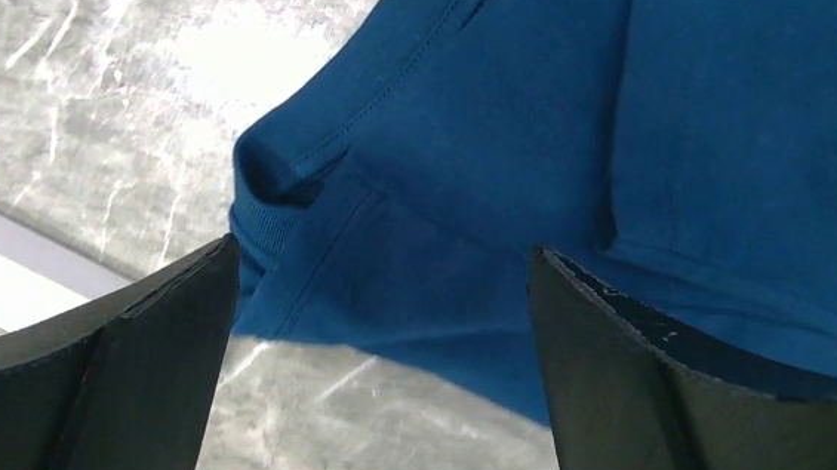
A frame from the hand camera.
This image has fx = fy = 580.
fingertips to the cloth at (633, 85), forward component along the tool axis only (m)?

0.049

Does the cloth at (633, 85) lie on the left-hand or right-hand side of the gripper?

right

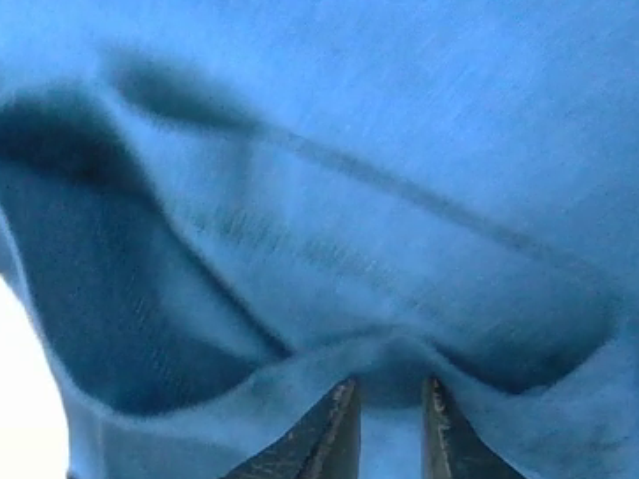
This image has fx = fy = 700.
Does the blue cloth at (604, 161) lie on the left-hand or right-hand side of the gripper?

right

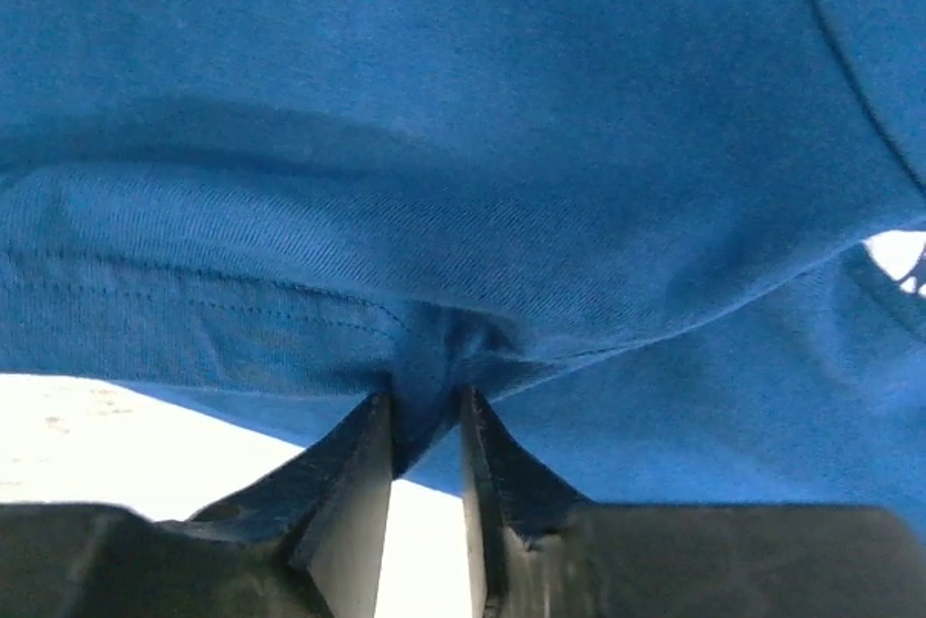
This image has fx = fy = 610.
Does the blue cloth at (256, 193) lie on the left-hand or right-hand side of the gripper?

left

